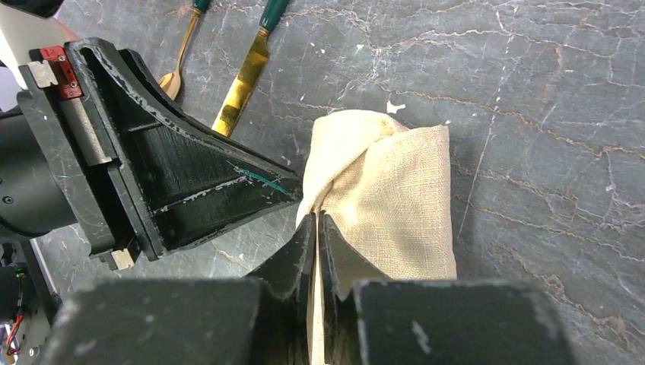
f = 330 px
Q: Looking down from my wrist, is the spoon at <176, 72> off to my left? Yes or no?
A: Yes
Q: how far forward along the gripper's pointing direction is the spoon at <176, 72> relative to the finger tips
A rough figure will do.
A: ~0.17 meters
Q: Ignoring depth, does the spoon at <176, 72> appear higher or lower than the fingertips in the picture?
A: Higher
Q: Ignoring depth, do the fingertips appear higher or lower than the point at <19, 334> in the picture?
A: Higher
